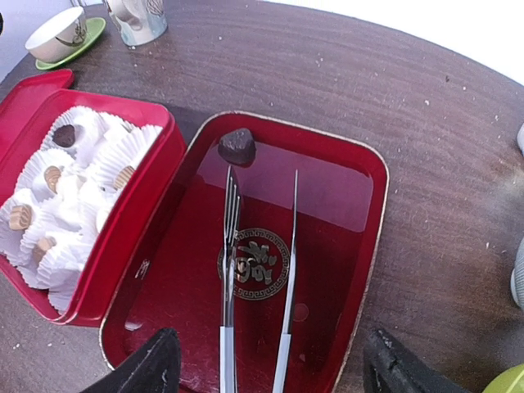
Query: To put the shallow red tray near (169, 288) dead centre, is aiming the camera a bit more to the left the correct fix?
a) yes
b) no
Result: a
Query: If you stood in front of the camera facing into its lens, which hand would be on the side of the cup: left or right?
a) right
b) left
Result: a
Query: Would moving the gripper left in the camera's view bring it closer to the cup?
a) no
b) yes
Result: b
